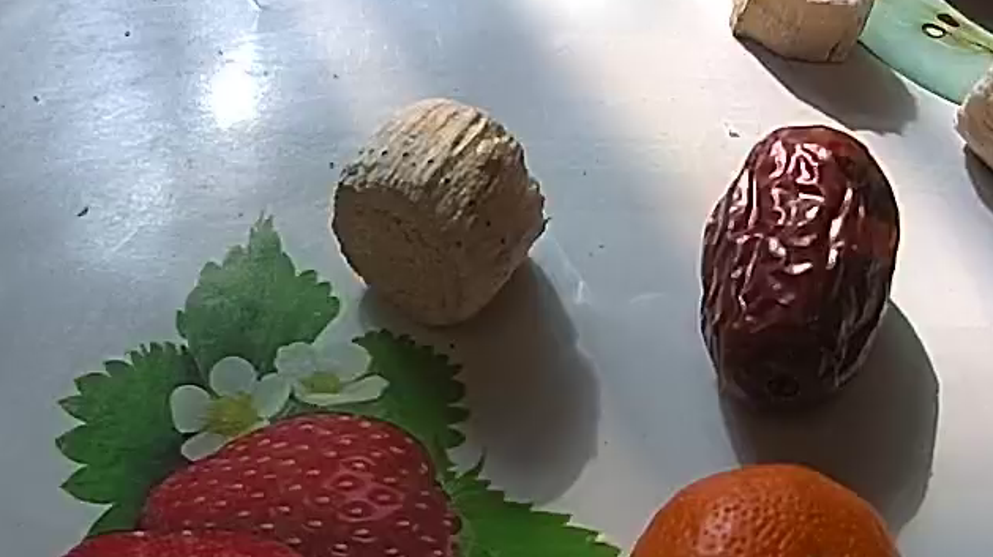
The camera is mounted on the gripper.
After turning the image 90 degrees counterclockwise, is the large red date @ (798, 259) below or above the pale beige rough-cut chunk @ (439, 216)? Above.
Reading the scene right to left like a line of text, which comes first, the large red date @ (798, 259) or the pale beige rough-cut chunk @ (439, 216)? The large red date.
